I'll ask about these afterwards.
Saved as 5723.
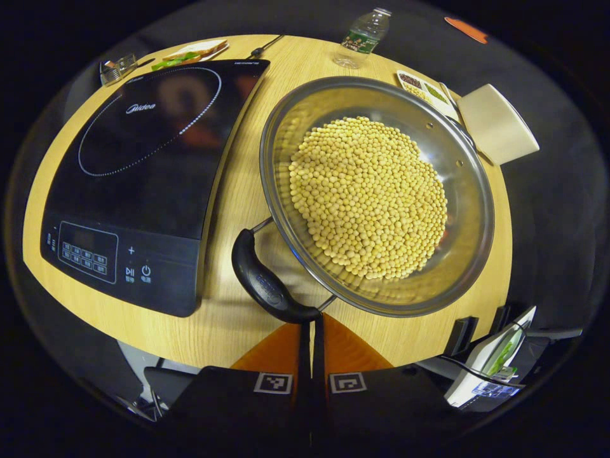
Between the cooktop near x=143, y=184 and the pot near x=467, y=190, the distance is 37 centimeters.
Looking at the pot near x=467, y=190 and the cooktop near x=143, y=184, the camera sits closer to the cooktop.
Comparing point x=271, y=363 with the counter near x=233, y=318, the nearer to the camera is point x=271, y=363.
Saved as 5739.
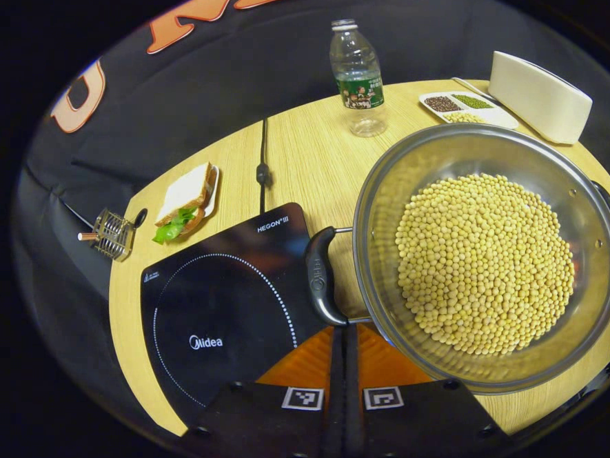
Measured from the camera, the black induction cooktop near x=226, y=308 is 18 centimeters away.
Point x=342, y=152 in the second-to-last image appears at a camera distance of 21 centimeters.
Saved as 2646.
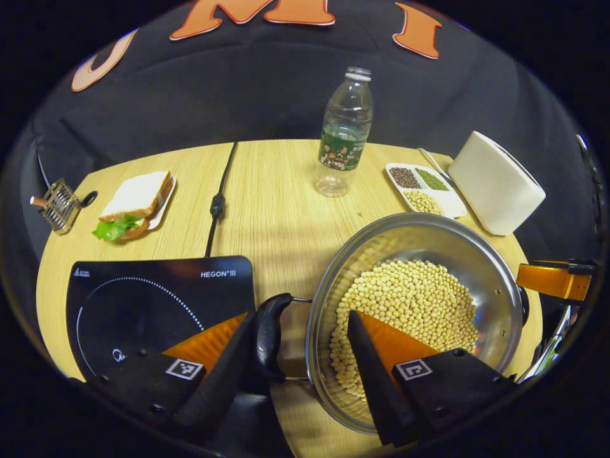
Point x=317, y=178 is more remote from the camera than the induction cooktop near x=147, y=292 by 17 centimeters.
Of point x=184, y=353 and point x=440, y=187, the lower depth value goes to point x=184, y=353.
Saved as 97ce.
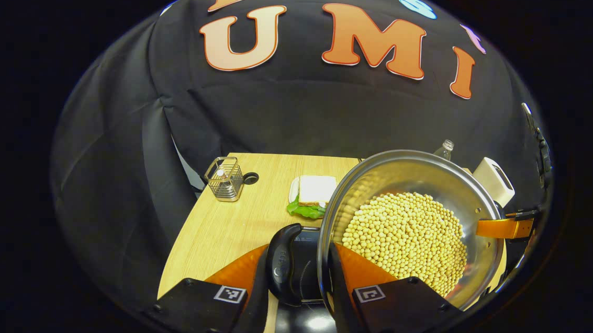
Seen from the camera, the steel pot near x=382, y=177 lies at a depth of 20 centimeters.
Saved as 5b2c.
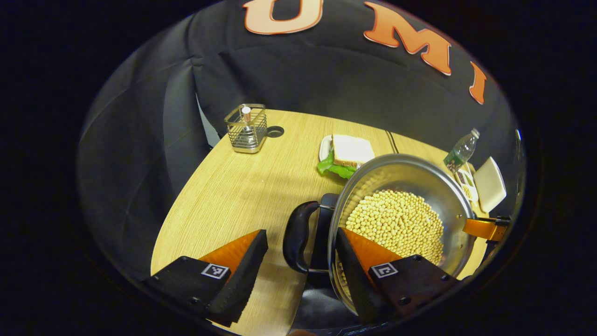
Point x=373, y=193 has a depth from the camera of 20 centimeters.
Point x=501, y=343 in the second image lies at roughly 10 centimeters from the camera.
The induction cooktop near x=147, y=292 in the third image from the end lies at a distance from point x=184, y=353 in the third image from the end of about 12 centimeters.
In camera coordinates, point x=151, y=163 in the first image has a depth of 14 centimeters.
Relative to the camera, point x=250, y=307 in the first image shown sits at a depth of 17 centimeters.
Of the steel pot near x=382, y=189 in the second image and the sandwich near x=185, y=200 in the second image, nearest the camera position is the steel pot.
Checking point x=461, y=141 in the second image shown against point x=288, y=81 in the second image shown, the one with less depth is point x=461, y=141 in the second image shown.
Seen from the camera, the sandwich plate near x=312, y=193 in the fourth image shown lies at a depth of 40 centimeters.
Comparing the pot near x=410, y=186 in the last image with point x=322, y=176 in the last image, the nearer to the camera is the pot near x=410, y=186 in the last image.
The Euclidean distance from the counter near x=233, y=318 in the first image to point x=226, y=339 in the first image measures 3 centimeters.
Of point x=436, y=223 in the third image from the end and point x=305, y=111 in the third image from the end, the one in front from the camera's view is point x=436, y=223 in the third image from the end.
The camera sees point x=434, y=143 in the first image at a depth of 22 centimeters.
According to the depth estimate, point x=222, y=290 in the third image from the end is 17 centimeters from the camera.
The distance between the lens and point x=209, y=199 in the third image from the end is 29 centimeters.
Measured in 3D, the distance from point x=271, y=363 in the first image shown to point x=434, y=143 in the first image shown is 33 centimeters.
